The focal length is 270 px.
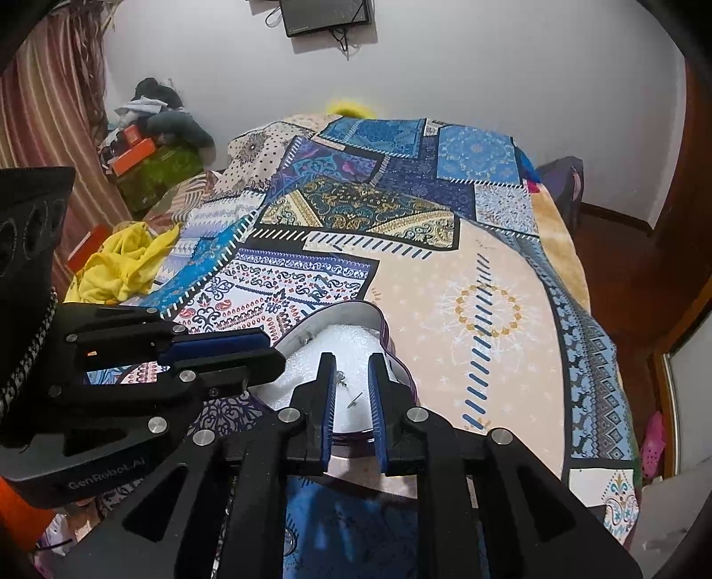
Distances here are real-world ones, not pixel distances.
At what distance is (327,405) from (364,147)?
0.666 m

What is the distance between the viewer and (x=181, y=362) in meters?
0.101

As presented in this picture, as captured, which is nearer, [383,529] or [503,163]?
[383,529]

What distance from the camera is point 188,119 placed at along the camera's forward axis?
1.194m

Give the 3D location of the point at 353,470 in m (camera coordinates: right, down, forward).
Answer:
(0.004, 0.099, 0.133)

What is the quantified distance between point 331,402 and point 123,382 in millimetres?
219

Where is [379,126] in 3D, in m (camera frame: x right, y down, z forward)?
(0.093, -0.474, 0.667)

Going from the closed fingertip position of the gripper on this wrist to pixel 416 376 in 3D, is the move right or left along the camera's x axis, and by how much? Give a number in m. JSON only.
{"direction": "right", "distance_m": 0.044}

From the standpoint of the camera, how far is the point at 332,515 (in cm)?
11.4

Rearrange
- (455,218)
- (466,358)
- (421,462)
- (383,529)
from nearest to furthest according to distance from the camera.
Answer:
(421,462), (383,529), (466,358), (455,218)

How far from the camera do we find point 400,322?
20.6 cm

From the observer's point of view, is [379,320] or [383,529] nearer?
[383,529]

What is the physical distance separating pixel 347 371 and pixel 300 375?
3.1 centimetres

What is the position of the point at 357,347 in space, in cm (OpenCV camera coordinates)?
(0.7, 3.4, 17.8)

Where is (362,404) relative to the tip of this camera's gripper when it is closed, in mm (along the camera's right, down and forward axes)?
(8, 24, 15)

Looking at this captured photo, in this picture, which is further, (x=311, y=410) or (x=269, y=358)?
(x=269, y=358)

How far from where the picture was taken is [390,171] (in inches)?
21.88

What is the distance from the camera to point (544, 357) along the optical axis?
0.497 ft

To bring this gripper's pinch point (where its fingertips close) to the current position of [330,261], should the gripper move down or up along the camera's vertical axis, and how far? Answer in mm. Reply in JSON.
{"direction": "up", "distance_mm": 69}

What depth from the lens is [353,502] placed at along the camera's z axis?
0.386 feet

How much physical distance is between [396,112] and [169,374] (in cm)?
141.6

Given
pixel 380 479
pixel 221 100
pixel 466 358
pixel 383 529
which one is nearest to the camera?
pixel 383 529

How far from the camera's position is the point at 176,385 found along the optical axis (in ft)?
0.285

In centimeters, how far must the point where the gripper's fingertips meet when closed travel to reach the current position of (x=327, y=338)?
6.3

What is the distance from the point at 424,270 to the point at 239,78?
1.575 m

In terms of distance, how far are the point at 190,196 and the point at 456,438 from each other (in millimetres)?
1158

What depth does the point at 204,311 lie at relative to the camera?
25.0 centimetres
